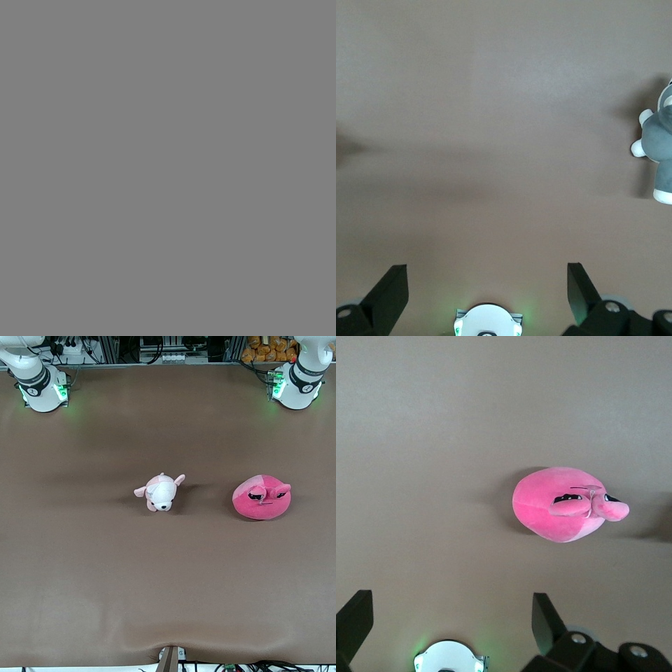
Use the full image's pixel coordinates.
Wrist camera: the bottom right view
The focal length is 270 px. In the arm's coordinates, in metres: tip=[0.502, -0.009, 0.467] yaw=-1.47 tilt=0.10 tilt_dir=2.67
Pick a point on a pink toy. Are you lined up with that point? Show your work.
Pink toy: at (566, 504)
Going straight down, the gripper lands at: (475, 501)
Error right in the picture ≈ 0.148 m
Error up in the picture ≈ 0.019 m
Picture right, in the arm's axes = (cos(yaw), sin(yaw)) = (cos(-1.47), sin(-1.47)) = (0.101, -0.995)
Picture up, in the arm's axes = (-sin(yaw), cos(yaw)) = (0.995, 0.101)
Move = error right × picture right + error up × picture up = 0.148 × (0.101, -0.995) + 0.019 × (0.995, 0.101) = (0.034, -0.145) m
Target = tip + move = (0.502, -0.009) + (0.034, -0.145) = (0.536, -0.154) m
Distance to move = √(0.034² + (-0.145)²) = 0.149 m
Lined up (within 0.02 m)? 0.149 ≥ 0.02, so no
